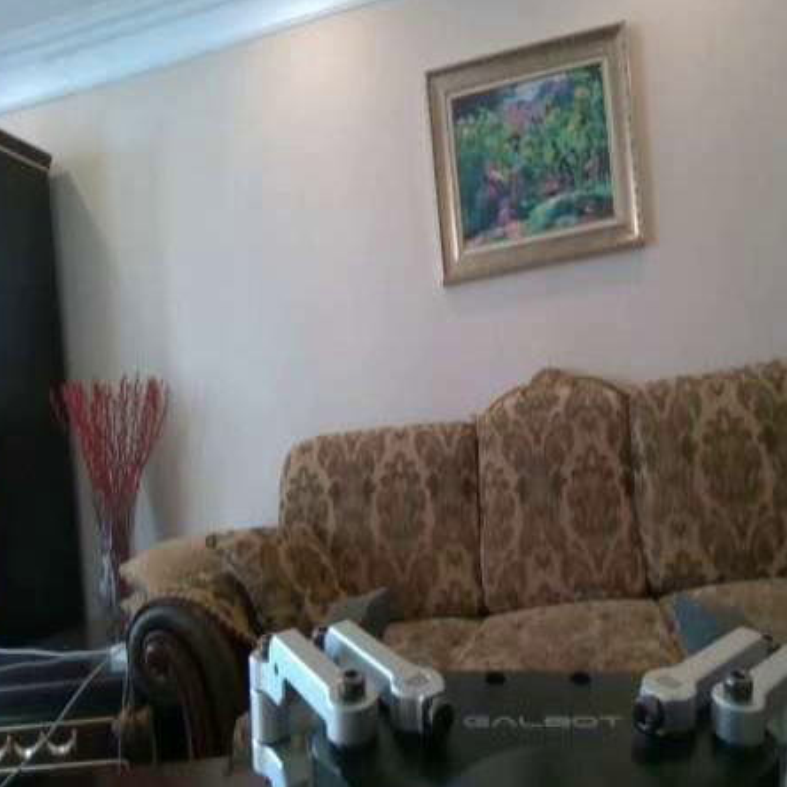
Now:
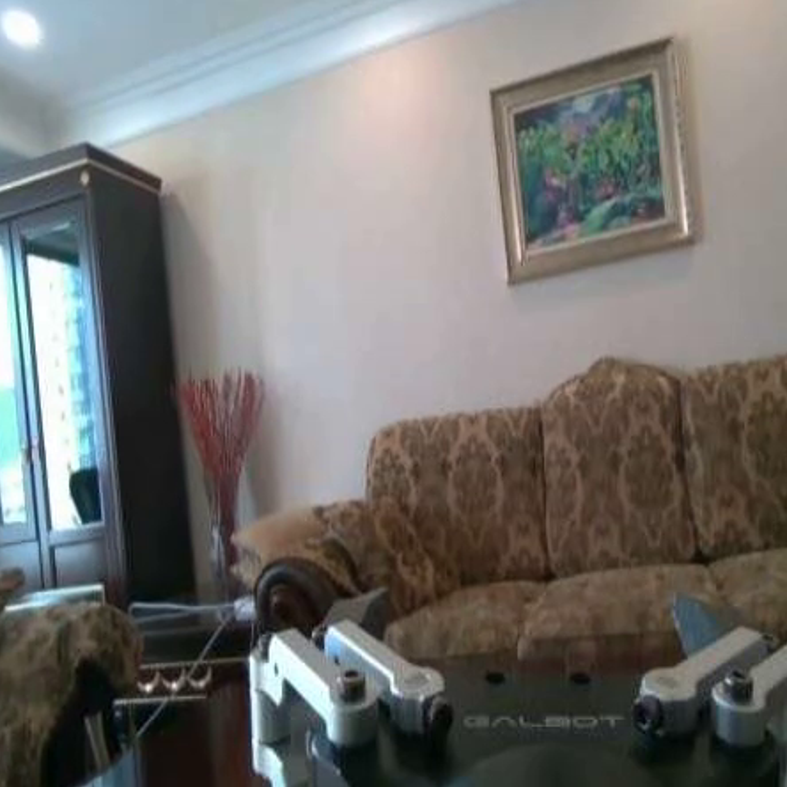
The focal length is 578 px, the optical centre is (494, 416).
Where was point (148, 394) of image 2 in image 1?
[27, 400]
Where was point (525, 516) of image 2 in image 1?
[457, 545]
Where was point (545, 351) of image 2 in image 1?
[483, 360]
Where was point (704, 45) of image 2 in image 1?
[656, 34]
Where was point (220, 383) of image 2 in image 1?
[117, 388]
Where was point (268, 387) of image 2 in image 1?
[174, 394]
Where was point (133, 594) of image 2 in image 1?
out of view
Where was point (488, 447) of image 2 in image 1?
[417, 466]
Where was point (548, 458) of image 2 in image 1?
[484, 479]
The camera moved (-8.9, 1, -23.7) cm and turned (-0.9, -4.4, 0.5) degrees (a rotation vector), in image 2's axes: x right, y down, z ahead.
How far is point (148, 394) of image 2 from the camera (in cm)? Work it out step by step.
Same point in image 1: (27, 400)
Lens distortion: small
With the camera's turn undone = (27, 400) rotated by (0.9, 4.4, -0.5) degrees = (96, 396)
Shift in x = 96 - 148 = -52 px
Pixels from centre = 96 - 494 = -398 px
Depth = (focal length · move right - pixels from centre · move ahead) / shift = (578 · (-8.9) - (-398) · (-23.7)) / (-52) = (-5144.2 - 9432.6) / (-52) = -14576.8 / (-52) = 280.3 cm
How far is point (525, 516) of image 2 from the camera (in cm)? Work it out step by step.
Same point in image 1: (457, 545)
Lens distortion: small, but non-square pixels can throw off triangulation
Depth ≈ 218.0 cm
